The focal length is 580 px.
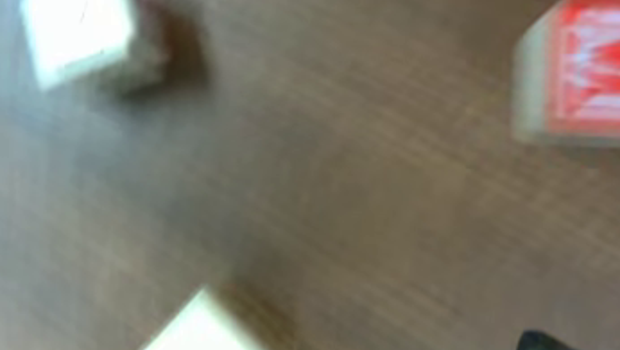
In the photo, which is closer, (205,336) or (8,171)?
(205,336)

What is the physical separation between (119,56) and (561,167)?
13.0cm

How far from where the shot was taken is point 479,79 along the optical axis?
0.582 feet

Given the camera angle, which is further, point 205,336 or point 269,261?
point 269,261

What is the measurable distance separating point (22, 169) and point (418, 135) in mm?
133

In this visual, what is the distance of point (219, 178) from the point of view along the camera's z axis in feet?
0.605

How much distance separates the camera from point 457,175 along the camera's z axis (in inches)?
7.00

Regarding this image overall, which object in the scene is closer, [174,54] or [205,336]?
[205,336]

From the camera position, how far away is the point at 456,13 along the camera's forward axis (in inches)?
7.03

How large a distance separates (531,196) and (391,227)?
4.0 centimetres

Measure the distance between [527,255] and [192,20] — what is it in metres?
0.124

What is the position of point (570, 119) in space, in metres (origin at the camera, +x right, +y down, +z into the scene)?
(0.062, -0.014, 0.148)

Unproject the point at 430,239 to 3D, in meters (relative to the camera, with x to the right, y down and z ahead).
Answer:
(0.035, 0.019, 0.178)

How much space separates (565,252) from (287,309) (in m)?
0.081

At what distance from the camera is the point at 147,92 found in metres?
0.187

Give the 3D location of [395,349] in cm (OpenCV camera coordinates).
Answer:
(2.4, 5.1, 17.9)

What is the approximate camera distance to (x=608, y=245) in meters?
0.174

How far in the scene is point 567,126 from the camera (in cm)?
14.9

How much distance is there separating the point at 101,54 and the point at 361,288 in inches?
4.07

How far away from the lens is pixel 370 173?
0.180m

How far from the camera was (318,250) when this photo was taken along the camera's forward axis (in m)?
0.181
